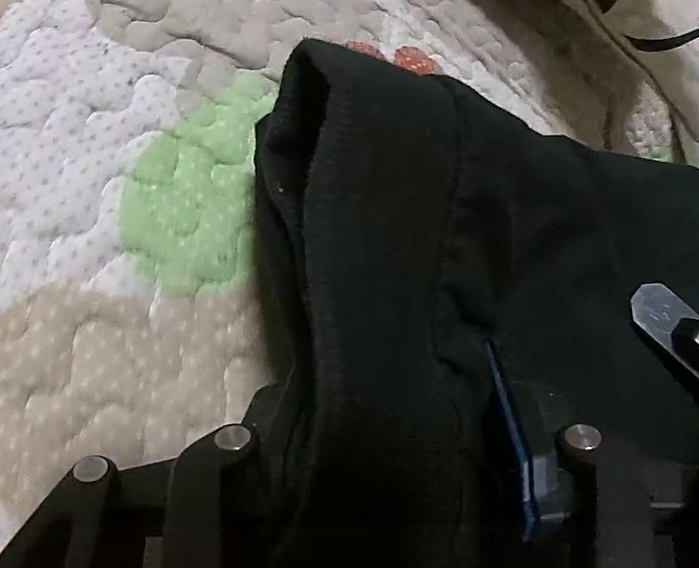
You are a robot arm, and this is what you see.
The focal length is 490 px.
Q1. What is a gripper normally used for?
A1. It is used to grasp, hold and move objects.

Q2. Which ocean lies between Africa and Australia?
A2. The Indian Ocean lies between Africa and Australia.

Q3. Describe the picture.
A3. A dark gripper with metal pins reaches around a piece of black fabric lying on a quilted cover with dotted white, beige and green patches.

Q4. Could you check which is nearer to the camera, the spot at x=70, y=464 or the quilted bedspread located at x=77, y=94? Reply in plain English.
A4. The spot at x=70, y=464 is closest.

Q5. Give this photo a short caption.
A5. Gripper at a black garment

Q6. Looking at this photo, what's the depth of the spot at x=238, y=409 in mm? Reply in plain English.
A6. Approximately 145 millimetres.

